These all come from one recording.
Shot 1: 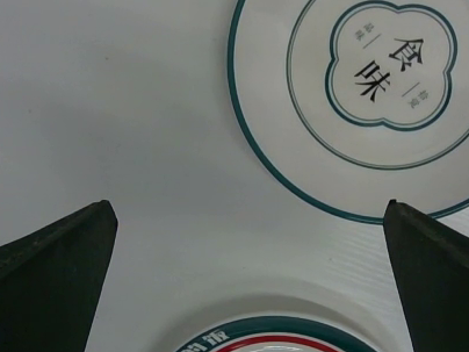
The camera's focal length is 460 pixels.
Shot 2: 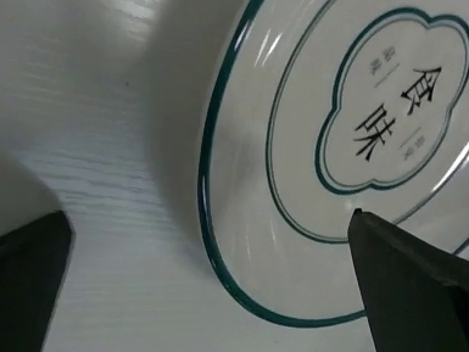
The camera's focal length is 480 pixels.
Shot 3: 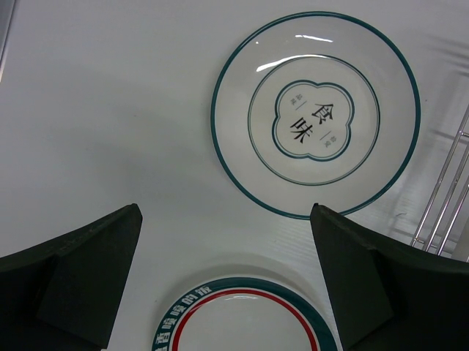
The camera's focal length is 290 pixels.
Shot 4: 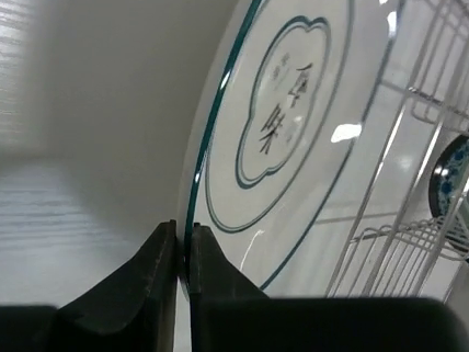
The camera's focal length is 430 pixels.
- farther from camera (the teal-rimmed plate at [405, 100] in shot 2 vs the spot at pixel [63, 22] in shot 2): teal-rimmed plate at [405, 100] in shot 2
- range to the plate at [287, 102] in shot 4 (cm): 22.1
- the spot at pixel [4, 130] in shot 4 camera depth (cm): 12.9
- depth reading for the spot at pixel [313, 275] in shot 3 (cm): 30.5
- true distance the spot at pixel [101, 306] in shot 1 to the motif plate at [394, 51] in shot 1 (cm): 26.3
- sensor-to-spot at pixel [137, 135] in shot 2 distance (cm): 14.8
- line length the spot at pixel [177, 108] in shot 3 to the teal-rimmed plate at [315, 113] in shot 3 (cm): 14.4
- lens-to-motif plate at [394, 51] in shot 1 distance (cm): 27.9
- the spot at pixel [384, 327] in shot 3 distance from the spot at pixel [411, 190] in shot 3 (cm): 25.7
